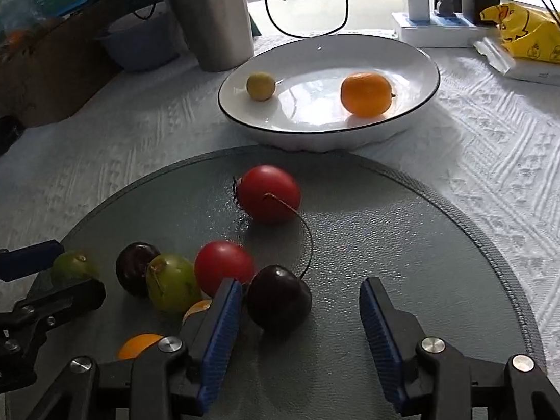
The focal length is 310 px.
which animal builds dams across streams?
Beavers build dams across streams.

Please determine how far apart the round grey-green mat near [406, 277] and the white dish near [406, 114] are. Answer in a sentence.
They're about 9.7 cm apart.

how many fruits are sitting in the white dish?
There are two fruits in the white dish.

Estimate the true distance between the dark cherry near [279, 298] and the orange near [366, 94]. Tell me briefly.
Estimated: 15.0 cm.

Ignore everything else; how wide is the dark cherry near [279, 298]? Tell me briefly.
roughly 2.6 cm

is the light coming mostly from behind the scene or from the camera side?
mostly from behind

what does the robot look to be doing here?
sorting or picking up small fruit

